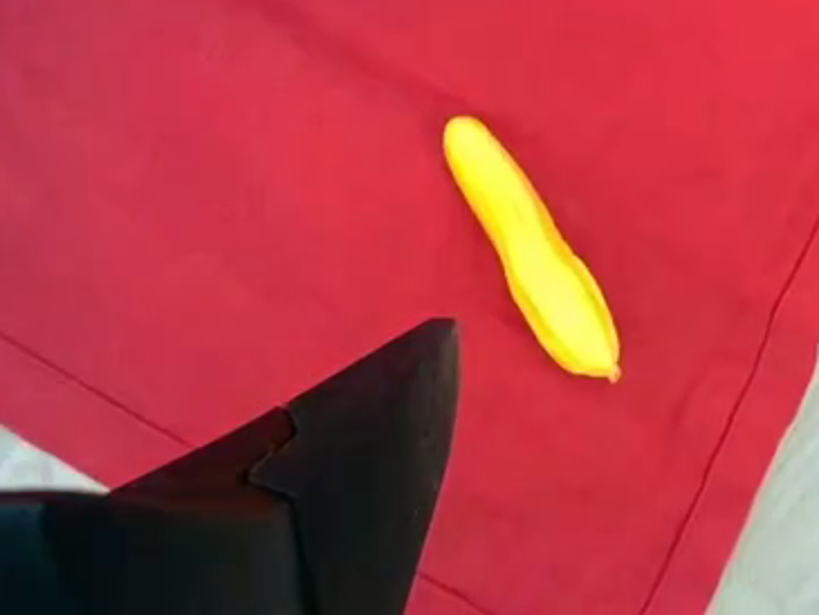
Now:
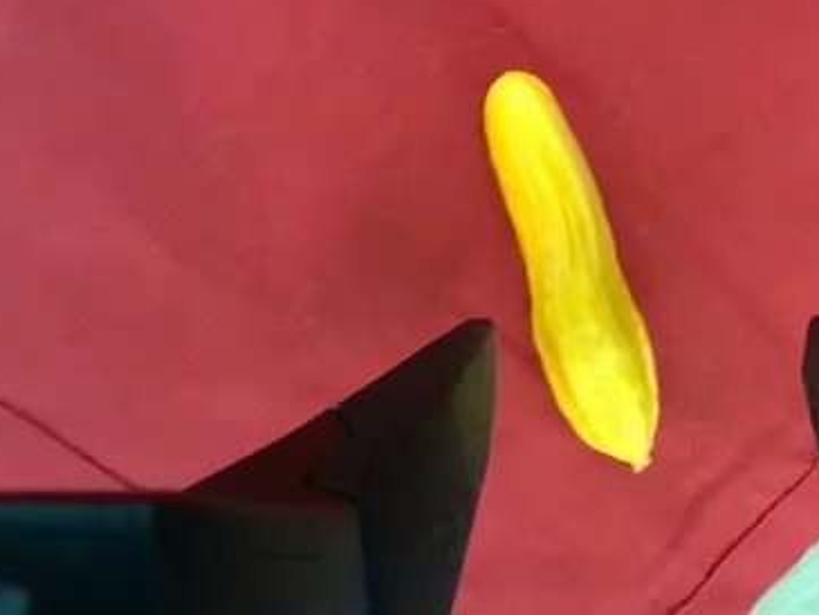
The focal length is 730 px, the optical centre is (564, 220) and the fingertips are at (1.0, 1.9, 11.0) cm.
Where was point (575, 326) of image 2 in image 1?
[537, 279]
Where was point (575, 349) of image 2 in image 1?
[542, 297]
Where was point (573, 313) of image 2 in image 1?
[533, 269]
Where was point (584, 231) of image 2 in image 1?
[527, 211]
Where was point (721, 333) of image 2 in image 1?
[650, 272]
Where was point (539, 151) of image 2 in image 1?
[485, 164]
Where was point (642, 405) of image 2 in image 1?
[604, 331]
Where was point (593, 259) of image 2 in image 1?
[538, 228]
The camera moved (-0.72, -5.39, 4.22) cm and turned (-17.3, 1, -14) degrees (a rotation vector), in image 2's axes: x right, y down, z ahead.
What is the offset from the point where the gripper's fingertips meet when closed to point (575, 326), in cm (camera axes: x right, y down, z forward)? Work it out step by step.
Same point in image 1: (537, 279)
Lens distortion: small
Without the rotation = (537, 279) rotated by (17.3, -1, 14) degrees = (537, 48)
Shift in y = 48 − 326 = -278 px
Pixels from centre = 48 − 220 = -172 px
Depth = (focal length × move down − pixels from centre × move ahead) / shift = (730 × (-5.39) − (-172) × 4.22) / (-278) = (-3934.7 − (-725.84)) / (-278) = -3208.86 / (-278) = 11.5 cm
Right of the camera = (x − centre x) × depth / focal length = (575 − 564) × 11.5 / 730 = 0.2 cm
Down from the camera = (y − centre y) × depth / focal length = (326 − 220) × 11.5 / 730 = 1.7 cm
Offset = (right, down, depth) − fingertips = (0.2, 1.7, 11.5) − (1.0, 1.9, 11.0) = (-0.8, -0.2, 0.5) cm
If I closed now, would that point be between the fingertips? maybe
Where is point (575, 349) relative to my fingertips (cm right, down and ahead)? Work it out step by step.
Same point in image 1: (542, 297)
Lens distortion: small
Without the rotation = (542, 297) rotated by (17.3, -1, 14) degrees = (538, 67)
Shift in y = 67 − 349 = -282 px
Pixels from centre = 67 − 220 = -153 px
Depth = (focal length × move down − pixels from centre × move ahead) / shift = (730 × (-5.39) − (-153) × 4.22) / (-282) = (-3934.7 − (-645.66)) / (-282) = -3289.04 / (-282) = 11.7 cm
Right of the camera = (x − centre x) × depth / focal length = (575 − 564) × 11.7 / 730 = 0.2 cm
Down from the camera = (y − centre y) × depth / focal length = (349 − 220) × 11.7 / 730 = 2.1 cm
Offset = (right, down, depth) − fingertips = (0.2, 2.1, 11.7) − (1.0, 1.9, 11.0) = (-0.8, 0.2, 0.7) cm
If I closed now, would that point be between the fingertips? maybe
